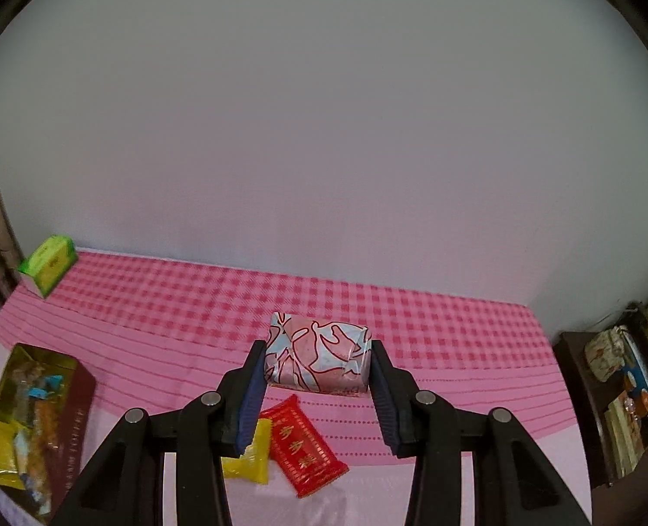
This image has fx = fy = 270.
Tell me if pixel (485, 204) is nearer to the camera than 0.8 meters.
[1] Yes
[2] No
1
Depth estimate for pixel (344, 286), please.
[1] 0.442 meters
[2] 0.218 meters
1
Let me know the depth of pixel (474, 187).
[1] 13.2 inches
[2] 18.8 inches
1
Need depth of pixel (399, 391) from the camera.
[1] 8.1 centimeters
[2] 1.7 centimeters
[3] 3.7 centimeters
1
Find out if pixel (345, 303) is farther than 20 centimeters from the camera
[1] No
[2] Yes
2
